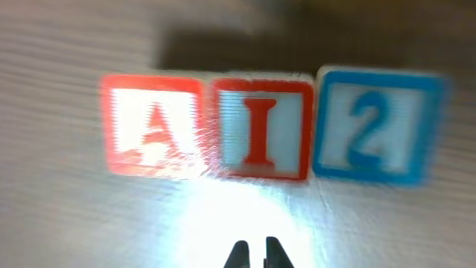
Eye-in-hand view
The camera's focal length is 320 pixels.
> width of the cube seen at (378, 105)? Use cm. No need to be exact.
Roughly 3 cm
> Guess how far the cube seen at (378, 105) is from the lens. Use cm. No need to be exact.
Roughly 8 cm
